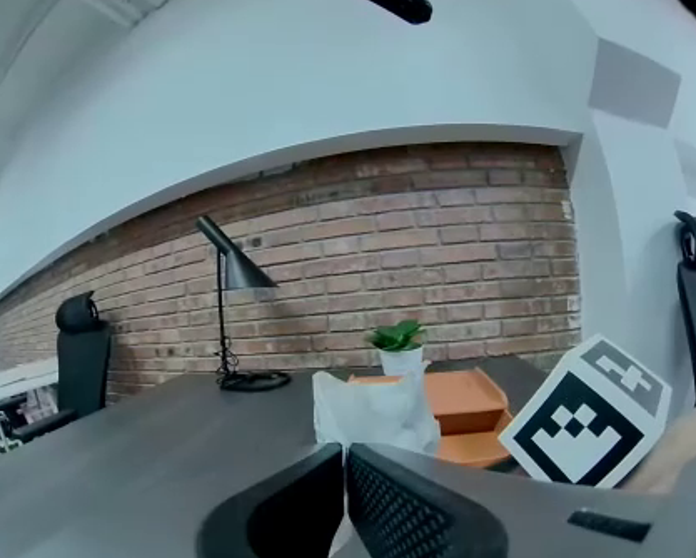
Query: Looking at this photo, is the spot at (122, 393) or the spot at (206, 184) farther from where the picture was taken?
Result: The more distant is the spot at (122, 393).
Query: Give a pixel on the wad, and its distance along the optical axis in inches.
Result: (371, 406), 5 inches
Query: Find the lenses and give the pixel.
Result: I don't see any lenses in this image.
